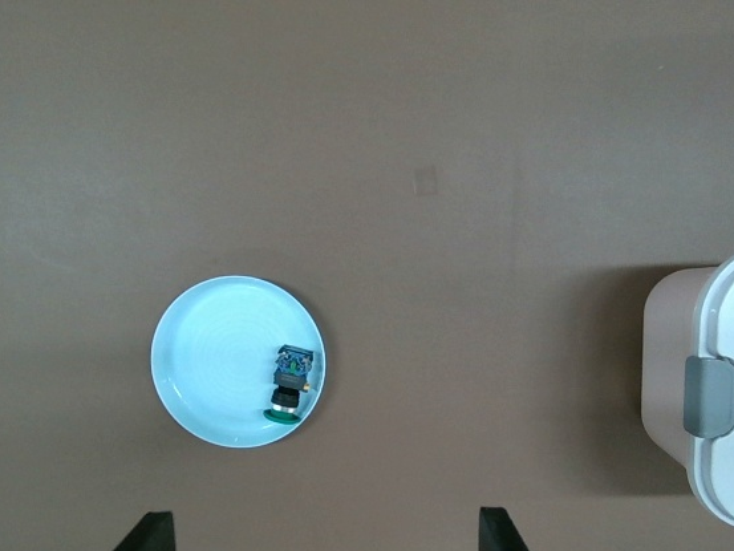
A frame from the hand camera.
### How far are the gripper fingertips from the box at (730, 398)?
approximately 38.1 cm

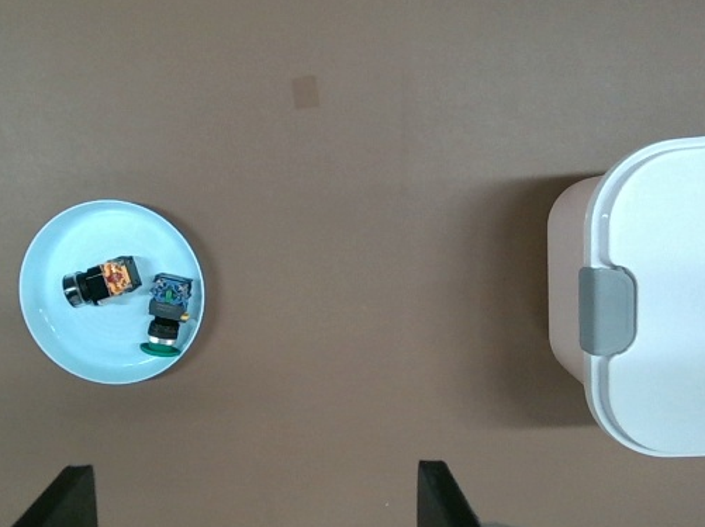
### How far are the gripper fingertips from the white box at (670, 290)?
approximately 36.1 cm

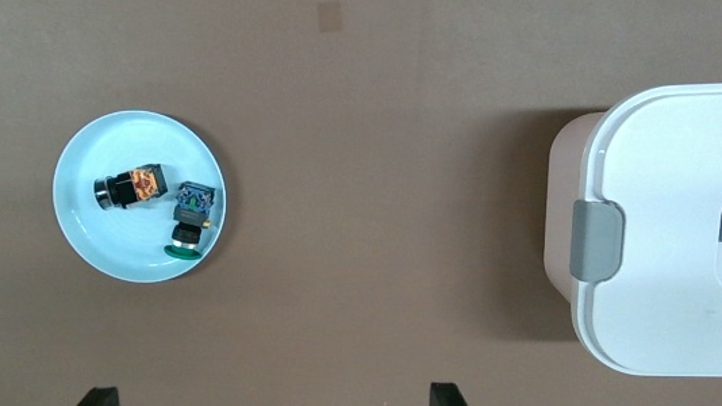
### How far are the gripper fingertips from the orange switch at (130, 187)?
approximately 42.0 cm

